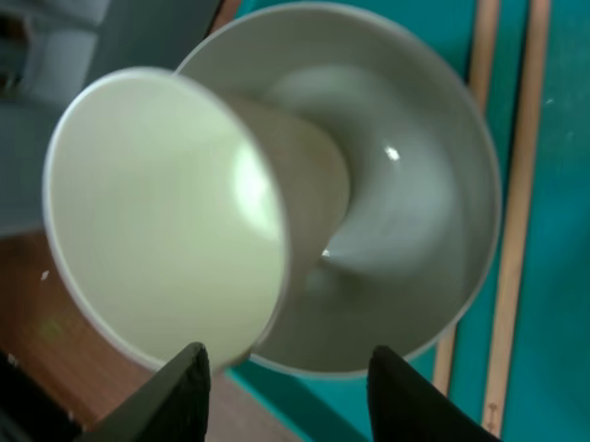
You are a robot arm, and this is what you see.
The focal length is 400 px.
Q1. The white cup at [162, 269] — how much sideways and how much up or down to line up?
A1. left: 3.9 centimeters; up: 0.5 centimeters

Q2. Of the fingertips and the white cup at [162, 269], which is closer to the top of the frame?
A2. the white cup at [162, 269]

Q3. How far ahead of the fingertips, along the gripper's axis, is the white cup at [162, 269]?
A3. approximately 3.5 centimeters

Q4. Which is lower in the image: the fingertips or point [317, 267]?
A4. the fingertips

